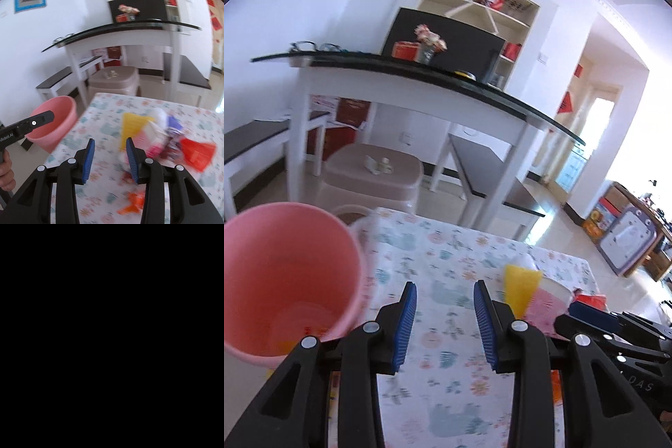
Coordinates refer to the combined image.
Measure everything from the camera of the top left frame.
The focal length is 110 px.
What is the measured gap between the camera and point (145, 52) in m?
1.401

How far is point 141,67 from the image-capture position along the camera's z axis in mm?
1584

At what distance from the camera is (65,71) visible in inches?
40.31

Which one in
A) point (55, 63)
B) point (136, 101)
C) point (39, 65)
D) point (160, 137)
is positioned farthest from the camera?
point (55, 63)

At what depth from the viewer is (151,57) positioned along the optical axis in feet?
4.660

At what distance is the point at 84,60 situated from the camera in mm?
1246

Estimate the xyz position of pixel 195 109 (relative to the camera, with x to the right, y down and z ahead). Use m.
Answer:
(0.261, -0.010, 0.258)

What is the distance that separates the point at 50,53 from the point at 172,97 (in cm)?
124.9

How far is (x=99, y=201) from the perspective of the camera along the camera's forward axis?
14.6 centimetres

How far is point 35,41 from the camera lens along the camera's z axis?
2.275 ft

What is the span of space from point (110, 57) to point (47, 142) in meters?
1.582

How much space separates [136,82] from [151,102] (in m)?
0.321

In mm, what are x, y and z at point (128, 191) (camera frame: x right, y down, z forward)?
(31, 148, 157)

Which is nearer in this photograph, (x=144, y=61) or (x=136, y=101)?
(x=136, y=101)

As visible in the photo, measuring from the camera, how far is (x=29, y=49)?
67.3cm

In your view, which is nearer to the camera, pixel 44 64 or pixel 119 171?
pixel 119 171

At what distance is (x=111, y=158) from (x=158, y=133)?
124mm
